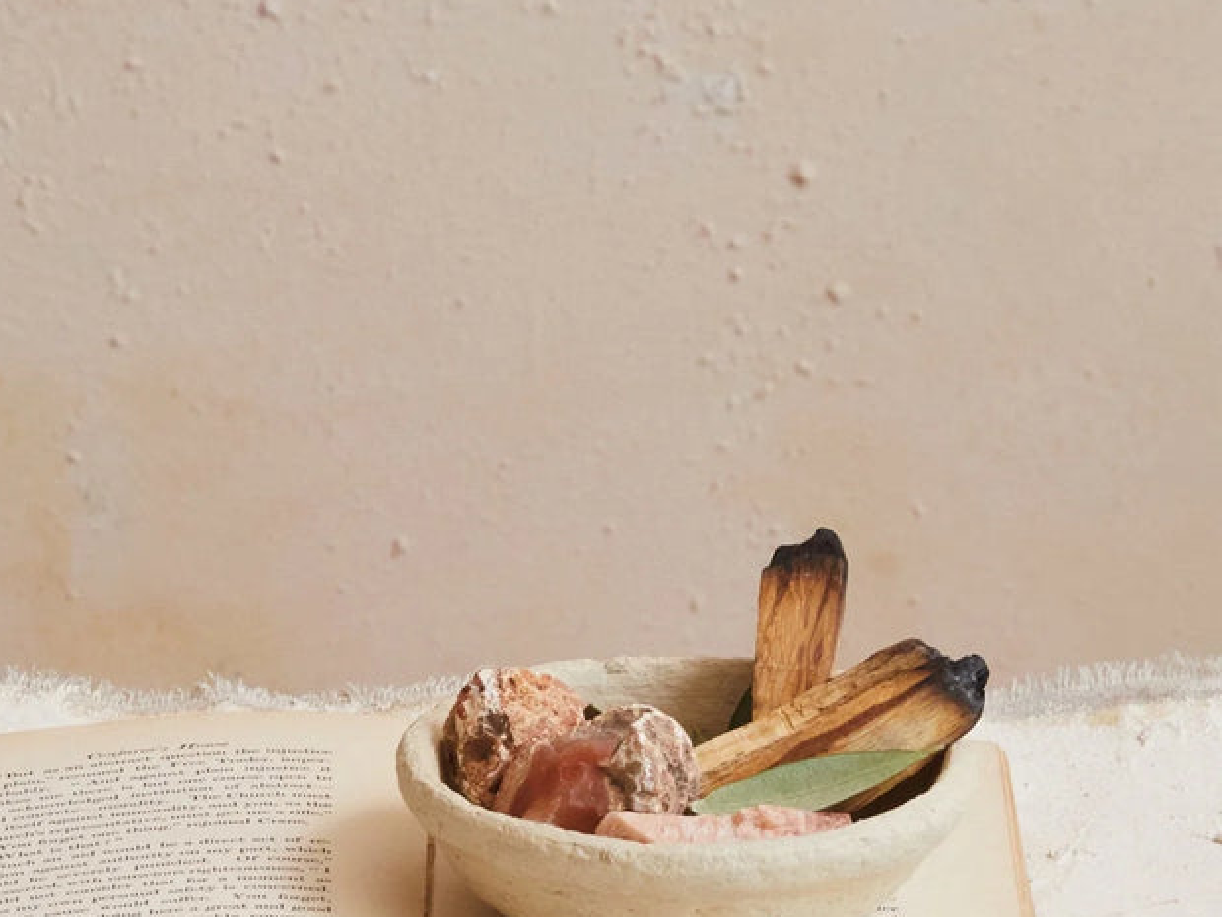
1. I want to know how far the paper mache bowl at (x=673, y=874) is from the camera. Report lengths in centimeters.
About 69.1 cm
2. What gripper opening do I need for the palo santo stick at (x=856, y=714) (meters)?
About 0.017 m
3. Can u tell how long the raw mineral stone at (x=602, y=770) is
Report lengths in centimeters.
About 4.2 cm
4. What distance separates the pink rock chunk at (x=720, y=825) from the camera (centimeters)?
About 71.0 cm
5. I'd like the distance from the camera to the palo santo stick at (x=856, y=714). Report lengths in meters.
About 0.734 m
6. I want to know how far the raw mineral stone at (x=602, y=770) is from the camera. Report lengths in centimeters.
About 71.5 cm
